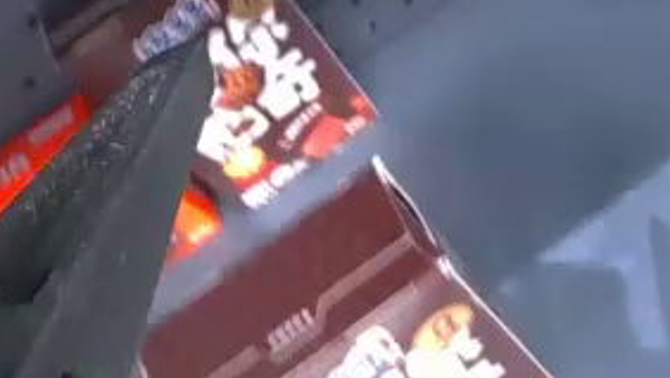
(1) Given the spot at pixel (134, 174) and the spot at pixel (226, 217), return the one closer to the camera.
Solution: the spot at pixel (134, 174)
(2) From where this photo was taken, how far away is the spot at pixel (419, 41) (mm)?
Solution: around 452 mm
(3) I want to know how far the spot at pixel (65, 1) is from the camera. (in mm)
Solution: around 353 mm
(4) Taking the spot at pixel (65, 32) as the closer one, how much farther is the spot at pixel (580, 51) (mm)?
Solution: around 60 mm
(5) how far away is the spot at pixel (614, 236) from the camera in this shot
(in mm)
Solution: around 349 mm
